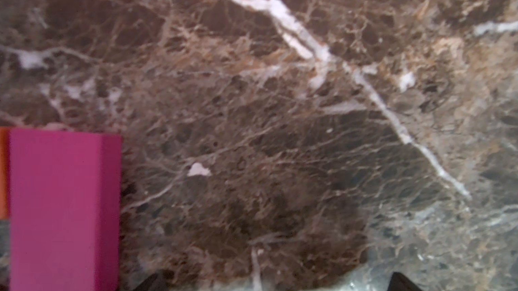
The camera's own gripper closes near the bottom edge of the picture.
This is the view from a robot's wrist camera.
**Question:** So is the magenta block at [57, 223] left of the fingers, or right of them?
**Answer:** Left for the magenta block at [57, 223].

